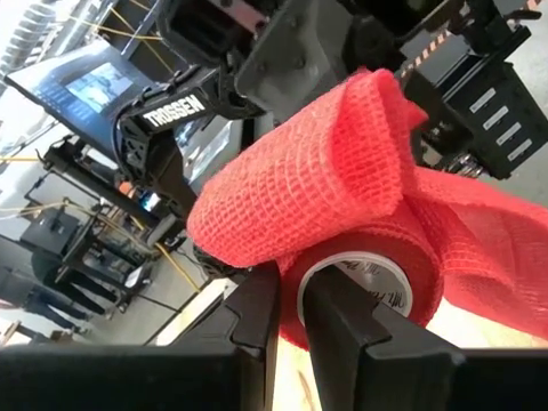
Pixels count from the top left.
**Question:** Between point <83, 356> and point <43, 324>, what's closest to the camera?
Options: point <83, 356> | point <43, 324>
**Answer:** point <83, 356>

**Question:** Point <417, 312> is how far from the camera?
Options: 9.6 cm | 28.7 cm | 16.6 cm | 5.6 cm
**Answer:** 9.6 cm

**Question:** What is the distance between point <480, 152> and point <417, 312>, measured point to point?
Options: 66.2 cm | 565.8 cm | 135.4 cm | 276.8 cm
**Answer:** 66.2 cm

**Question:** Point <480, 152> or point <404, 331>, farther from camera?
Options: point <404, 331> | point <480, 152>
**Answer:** point <480, 152>

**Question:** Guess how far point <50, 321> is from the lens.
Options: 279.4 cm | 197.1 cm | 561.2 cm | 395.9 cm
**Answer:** 395.9 cm

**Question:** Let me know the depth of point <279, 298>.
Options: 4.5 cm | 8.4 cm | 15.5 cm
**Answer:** 8.4 cm

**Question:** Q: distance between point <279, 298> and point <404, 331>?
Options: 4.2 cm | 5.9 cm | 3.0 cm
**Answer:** 3.0 cm

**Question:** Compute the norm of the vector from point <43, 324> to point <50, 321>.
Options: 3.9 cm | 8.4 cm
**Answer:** 8.4 cm

